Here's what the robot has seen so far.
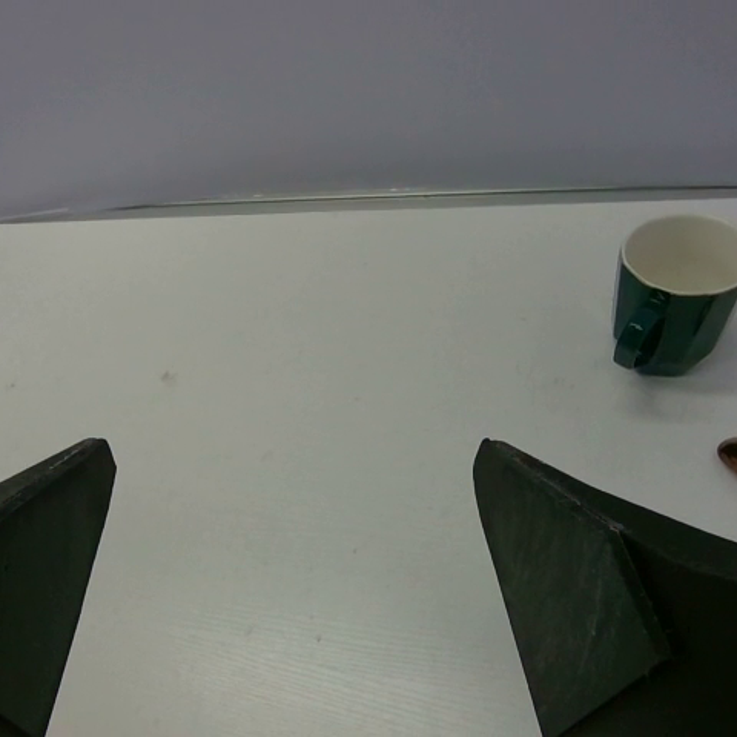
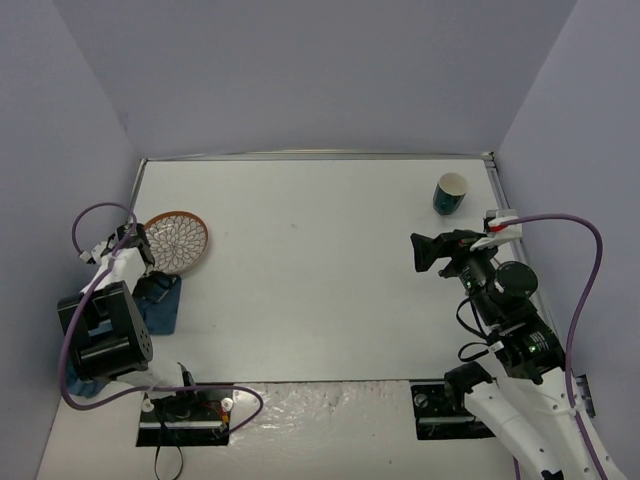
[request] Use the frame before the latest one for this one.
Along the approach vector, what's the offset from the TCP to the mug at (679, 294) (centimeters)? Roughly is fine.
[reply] about 21 centimeters
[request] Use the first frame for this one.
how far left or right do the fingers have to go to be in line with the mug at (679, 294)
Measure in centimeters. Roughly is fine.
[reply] right by 26 centimeters
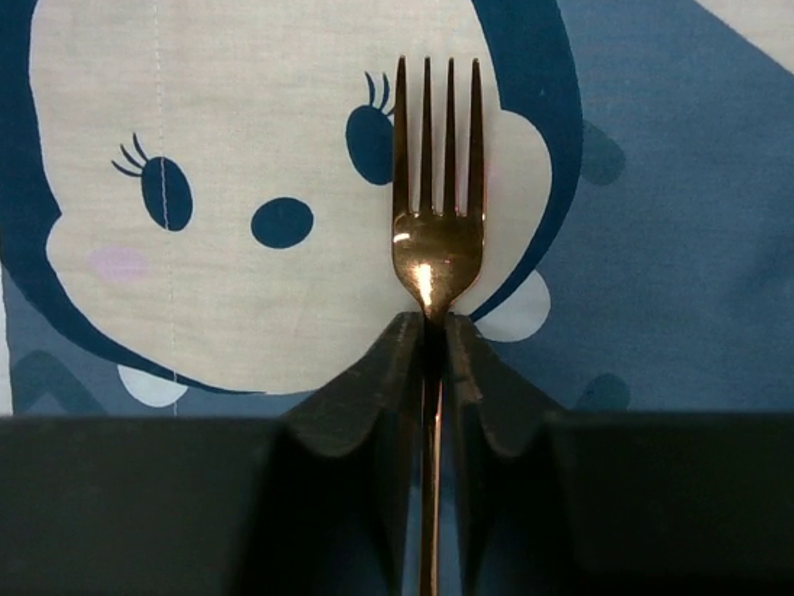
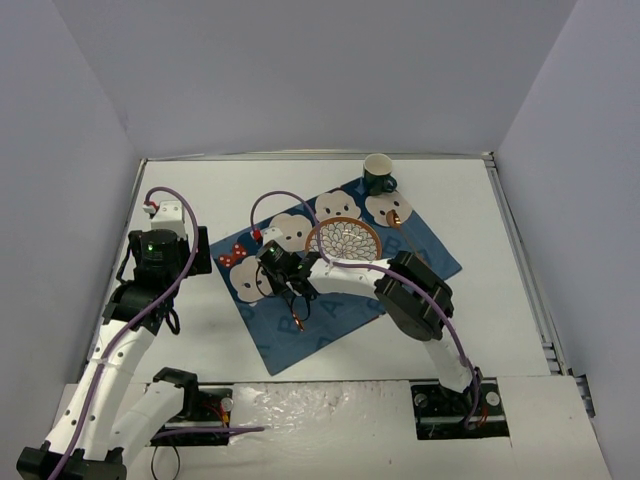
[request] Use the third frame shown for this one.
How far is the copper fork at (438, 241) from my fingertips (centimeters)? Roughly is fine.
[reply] about 2 centimeters
